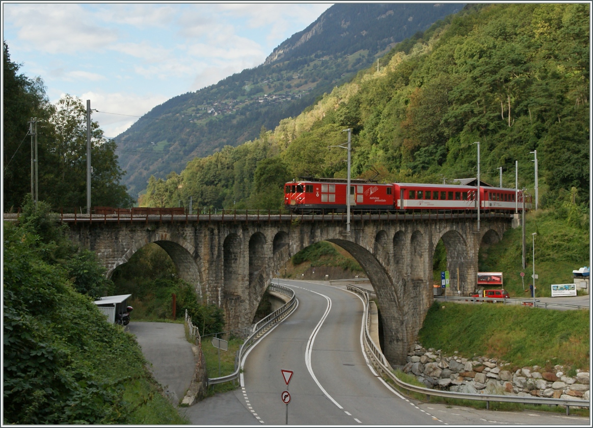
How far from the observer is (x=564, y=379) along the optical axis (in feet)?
119

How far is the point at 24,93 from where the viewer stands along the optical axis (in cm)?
4053

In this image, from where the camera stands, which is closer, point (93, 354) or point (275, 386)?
point (93, 354)

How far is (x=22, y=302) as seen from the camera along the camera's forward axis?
627 inches

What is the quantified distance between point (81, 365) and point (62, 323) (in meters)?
3.22

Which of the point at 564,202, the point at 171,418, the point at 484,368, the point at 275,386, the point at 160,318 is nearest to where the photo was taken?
the point at 171,418

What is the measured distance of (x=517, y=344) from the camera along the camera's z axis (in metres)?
42.4

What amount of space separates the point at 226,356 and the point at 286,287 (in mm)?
36952

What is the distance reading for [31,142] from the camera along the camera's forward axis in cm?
2994

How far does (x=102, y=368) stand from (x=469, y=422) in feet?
49.6

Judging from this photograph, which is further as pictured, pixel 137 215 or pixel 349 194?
pixel 349 194

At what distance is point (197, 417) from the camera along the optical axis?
18.9 metres

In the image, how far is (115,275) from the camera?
36.8m

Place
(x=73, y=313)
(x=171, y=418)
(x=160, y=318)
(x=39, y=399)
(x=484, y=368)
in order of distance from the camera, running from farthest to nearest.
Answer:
(x=484, y=368) → (x=160, y=318) → (x=73, y=313) → (x=171, y=418) → (x=39, y=399)

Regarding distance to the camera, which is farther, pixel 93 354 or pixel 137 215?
pixel 137 215

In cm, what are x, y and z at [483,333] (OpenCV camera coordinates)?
(1556, 995, 4606)

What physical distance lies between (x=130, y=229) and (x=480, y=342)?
30590 millimetres

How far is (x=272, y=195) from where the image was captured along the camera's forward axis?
75.1m

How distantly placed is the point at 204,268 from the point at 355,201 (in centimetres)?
1712

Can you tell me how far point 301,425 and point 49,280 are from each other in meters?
10.5

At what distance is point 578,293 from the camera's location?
5047 centimetres

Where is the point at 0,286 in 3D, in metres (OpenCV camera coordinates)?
(-6.71, 1.63, 12.52)

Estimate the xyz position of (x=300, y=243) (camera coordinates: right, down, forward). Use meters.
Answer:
(0.28, 2.12, 40.09)
